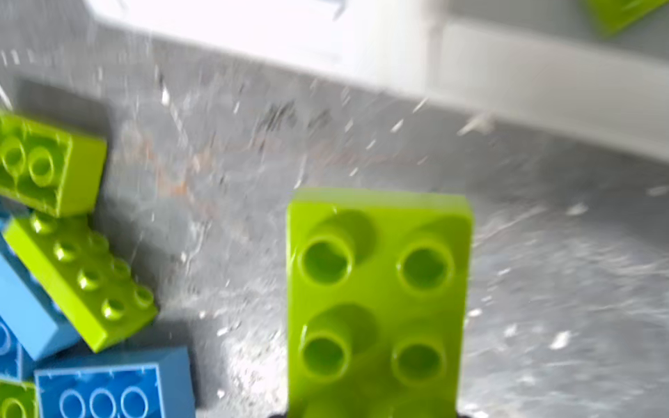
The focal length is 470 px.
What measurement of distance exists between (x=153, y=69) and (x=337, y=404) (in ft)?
0.595

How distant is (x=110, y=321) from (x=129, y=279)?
0.028 metres

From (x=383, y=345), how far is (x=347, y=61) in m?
0.097

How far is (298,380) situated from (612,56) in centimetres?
10.8

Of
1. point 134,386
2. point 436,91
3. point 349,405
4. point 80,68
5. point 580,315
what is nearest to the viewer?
point 349,405

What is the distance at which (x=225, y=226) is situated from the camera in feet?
0.692

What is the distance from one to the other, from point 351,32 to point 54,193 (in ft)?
0.511

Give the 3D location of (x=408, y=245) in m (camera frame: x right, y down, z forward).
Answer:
(0.012, 0.005, 0.073)

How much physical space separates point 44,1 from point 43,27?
0.039 feet

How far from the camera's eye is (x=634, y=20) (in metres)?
0.146

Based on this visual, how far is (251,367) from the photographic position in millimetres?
213

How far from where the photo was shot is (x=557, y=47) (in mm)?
119

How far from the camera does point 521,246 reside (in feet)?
0.560

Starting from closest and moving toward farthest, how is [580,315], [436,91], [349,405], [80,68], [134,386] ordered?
[349,405] → [436,91] → [580,315] → [134,386] → [80,68]

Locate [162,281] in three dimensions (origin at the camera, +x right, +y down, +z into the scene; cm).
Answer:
(-7.7, 3.0, 22.4)

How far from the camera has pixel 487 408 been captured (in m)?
0.180

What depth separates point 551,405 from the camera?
6.80 inches

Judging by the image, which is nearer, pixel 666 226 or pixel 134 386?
pixel 666 226

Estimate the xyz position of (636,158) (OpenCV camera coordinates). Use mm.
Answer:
(107, -17, 155)

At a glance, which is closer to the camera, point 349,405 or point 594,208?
point 349,405

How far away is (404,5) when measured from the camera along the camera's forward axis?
123 millimetres

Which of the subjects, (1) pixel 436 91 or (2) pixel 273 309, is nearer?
(1) pixel 436 91

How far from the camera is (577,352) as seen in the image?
0.551 feet
